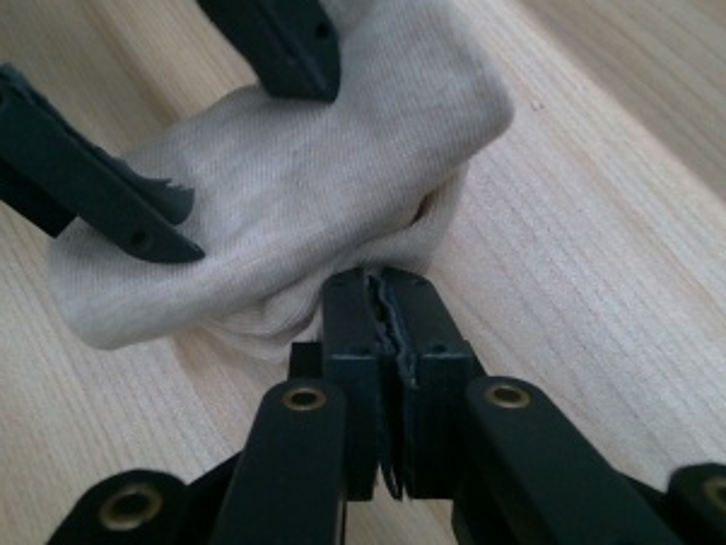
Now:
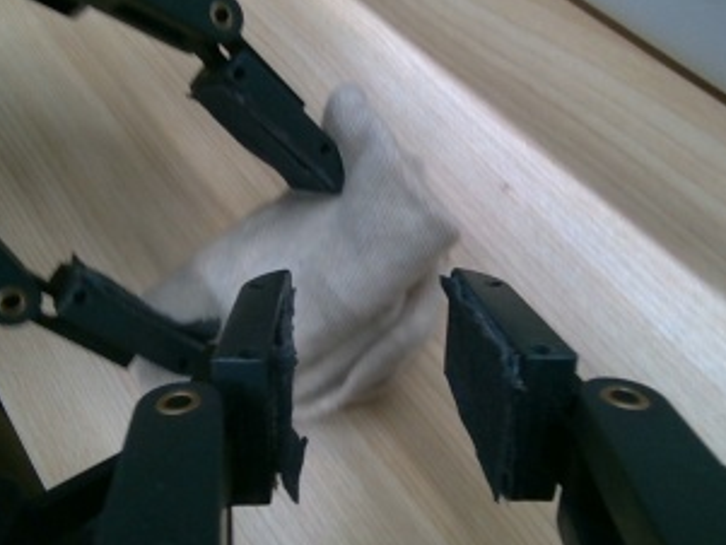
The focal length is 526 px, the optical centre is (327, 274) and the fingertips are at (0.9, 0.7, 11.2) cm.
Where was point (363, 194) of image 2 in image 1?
[384, 53]
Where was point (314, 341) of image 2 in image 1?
[305, 250]
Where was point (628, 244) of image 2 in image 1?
[674, 184]
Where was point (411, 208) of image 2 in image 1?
[457, 70]
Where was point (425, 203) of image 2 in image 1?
[479, 63]
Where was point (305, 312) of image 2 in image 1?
[294, 213]
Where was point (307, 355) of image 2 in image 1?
[291, 270]
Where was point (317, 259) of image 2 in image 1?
[317, 147]
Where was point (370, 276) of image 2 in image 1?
[391, 165]
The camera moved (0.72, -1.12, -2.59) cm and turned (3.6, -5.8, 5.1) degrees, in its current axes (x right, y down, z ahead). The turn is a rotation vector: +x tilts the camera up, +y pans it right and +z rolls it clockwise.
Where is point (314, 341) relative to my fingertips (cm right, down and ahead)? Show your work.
Same point in image 1: (305, 250)
Lens distortion: small
With the camera's turn undone = (305, 250) rotated by (-3.6, 5.8, -5.1) degrees = (358, 283)
Shift in y = 283 − 341 = -58 px
Pixels from centre = 283 − 274 = 9 px
Depth = (focal length × move down − pixels from centre × move ahead) / shift = (526 × (-1.12) − 9 × (-2.59)) / (-58) = (-589.12 − (-23.31)) / (-58) = -565.81 / (-58) = 9.8 cm
Right of the camera = (x − centre x) × depth / focal length = (314 − 327) × 9.8 / 526 = -0.2 cm
Down from the camera = (y − centre y) × depth / focal length = (341 − 274) × 9.8 / 526 = 1.2 cm
Offset = (right, down, depth) − fingertips = (-0.2, 1.2, 9.8) − (0.9, 0.7, 11.2) = (-1.1, 0.5, -1.4) cm
Would closing now pinch that exact spot? yes
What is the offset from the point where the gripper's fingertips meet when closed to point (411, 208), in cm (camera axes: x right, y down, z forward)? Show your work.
Same point in image 1: (457, 70)
Lens distortion: small
With the camera's turn undone = (457, 70) rotated by (-3.6, 5.8, -5.1) degrees = (494, 89)
Shift in y = 89 − 208 = -119 px
Pixels from centre = 89 − 274 = -185 px
Depth = (focal length × move down − pixels from centre × move ahead) / shift = (526 × (-1.12) − (-185) × (-2.59)) / (-119) = (-589.12 − 479.15) / (-119) = -1068.27 / (-119) = 9.0 cm
Right of the camera = (x − centre x) × depth / focal length = (411 − 327) × 9.0 / 526 = 1.4 cm
Down from the camera = (y − centre y) × depth / focal length = (208 − 274) × 9.0 / 526 = -1.1 cm
Offset = (right, down, depth) − fingertips = (1.4, -1.1, 9.0) − (0.9, 0.7, 11.2) = (0.5, -1.8, -2.2) cm
Would closing now pinch that exact spot? no
